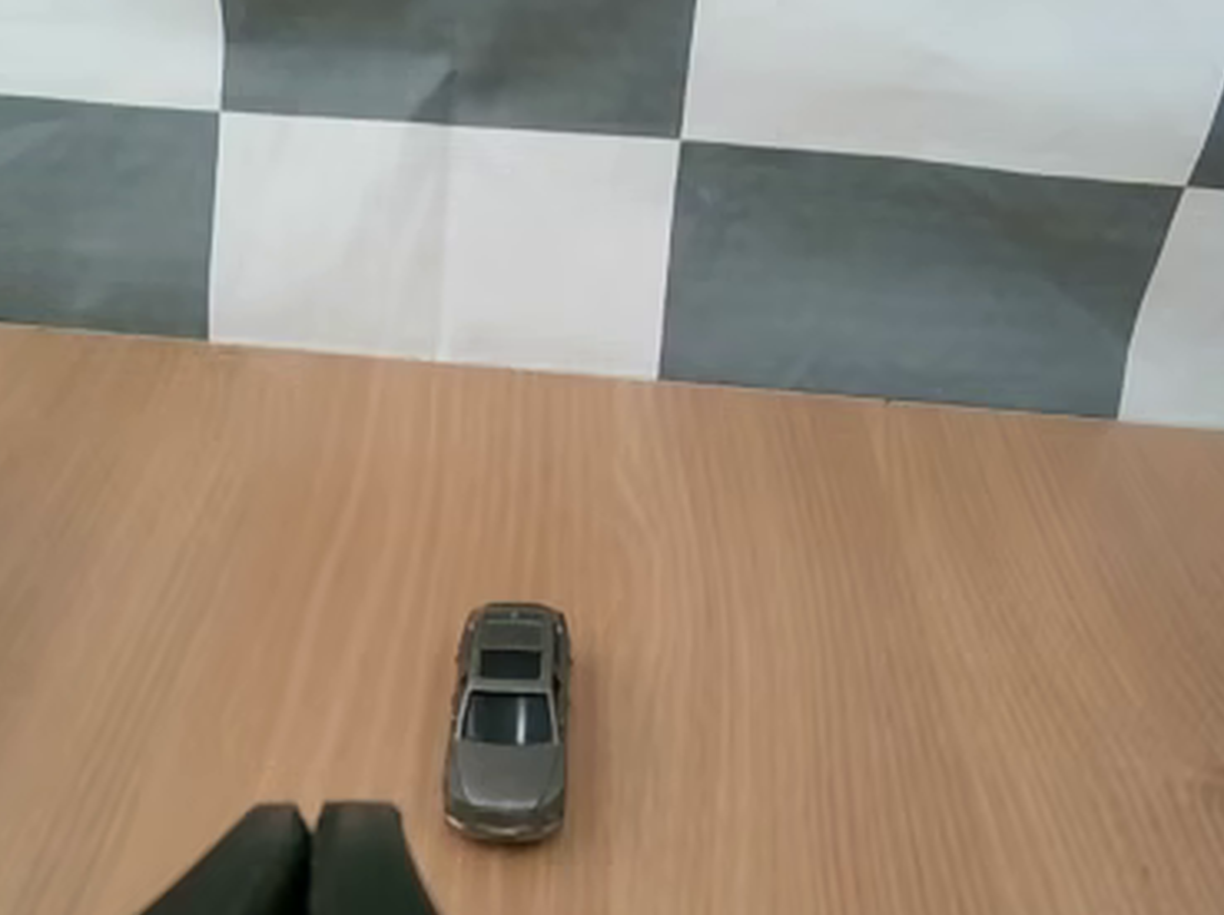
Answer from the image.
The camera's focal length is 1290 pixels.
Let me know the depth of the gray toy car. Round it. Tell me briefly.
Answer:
The camera is 27 cm from the gray toy car.
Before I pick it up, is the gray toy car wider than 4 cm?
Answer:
Nope.
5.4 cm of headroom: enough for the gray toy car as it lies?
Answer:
Yep.
